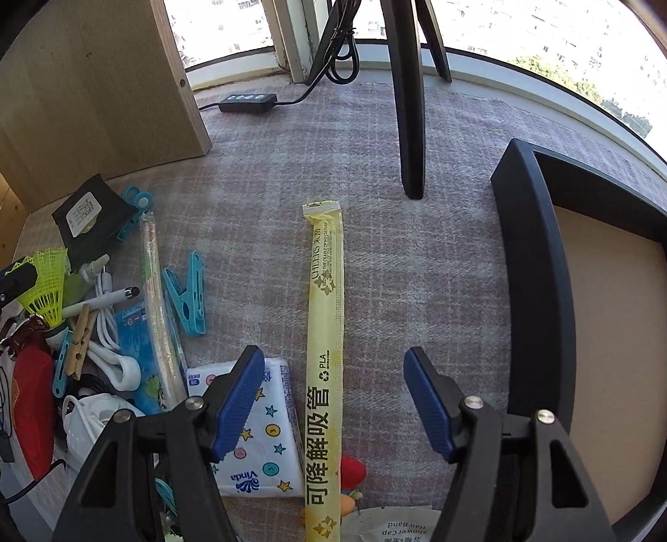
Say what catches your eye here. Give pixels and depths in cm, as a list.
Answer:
- tripod leg (409,100): 12.9 cm
- long yellow straw packet (326,338): 12.9 cm
- black tray (532,269): 11.7 cm

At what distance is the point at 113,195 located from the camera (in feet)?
0.59

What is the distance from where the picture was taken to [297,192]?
180 mm

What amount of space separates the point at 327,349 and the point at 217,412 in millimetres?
67

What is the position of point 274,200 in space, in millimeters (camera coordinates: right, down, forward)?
(-41, -50, 180)

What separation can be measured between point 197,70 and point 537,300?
1.408ft

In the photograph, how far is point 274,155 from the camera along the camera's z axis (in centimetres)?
19.6

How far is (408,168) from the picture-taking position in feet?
0.52

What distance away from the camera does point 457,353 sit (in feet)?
0.44

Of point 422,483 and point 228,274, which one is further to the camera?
point 228,274

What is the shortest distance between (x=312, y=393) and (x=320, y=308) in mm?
43

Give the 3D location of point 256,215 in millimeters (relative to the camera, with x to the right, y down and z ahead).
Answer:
(-53, -38, 177)

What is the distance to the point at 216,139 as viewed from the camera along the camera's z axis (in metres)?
0.21

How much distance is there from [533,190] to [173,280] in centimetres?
23.1

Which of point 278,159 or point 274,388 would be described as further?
point 278,159

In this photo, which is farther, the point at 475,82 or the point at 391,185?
the point at 475,82

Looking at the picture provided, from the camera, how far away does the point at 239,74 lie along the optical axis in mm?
240

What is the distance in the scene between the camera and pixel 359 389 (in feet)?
0.44
